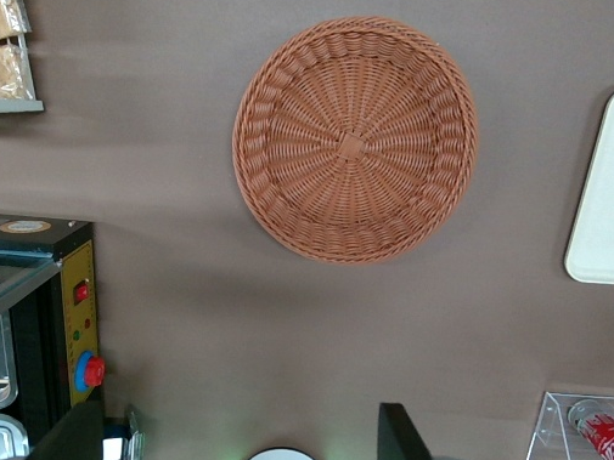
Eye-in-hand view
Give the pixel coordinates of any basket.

(354,138)

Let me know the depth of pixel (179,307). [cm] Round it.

69 cm.

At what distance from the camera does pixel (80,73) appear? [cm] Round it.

60 cm.

